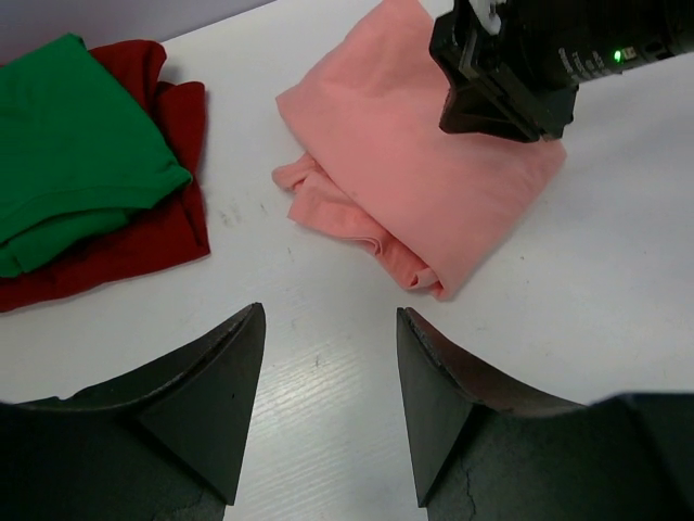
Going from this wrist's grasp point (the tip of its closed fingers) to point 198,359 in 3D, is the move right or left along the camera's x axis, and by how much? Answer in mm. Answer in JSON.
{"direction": "left", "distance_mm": 26}

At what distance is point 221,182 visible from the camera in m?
0.43

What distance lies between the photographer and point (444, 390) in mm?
82

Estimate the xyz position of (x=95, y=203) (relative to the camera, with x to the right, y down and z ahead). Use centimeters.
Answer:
(-21.0, -5.0, 35.4)

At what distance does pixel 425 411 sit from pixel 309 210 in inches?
12.01

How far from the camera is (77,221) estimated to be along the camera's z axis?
1.158 feet

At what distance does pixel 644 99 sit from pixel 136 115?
1.673ft

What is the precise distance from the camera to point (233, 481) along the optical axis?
0.12 meters

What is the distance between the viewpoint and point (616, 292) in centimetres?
36.7

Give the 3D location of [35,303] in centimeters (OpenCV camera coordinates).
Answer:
(-29.3, 3.8, 39.6)

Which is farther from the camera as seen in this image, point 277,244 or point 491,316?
point 277,244

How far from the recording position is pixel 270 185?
0.43m

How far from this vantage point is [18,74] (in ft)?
1.36

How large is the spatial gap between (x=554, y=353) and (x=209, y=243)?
12.78 inches

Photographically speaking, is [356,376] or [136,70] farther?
[136,70]

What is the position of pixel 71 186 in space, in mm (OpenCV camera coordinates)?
(-229, -64, 351)

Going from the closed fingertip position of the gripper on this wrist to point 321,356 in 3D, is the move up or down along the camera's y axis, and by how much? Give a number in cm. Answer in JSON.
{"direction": "down", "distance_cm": 6.2}

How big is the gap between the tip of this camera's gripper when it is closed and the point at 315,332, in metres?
0.23

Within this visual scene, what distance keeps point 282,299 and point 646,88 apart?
43.1 centimetres

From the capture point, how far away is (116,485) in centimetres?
6.1

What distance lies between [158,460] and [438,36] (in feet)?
0.69

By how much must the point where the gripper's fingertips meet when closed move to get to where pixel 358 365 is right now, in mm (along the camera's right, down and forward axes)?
(17, 69, 211)

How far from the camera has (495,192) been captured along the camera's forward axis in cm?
39.0

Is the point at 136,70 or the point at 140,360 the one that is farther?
the point at 136,70

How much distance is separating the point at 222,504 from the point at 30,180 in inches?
14.59
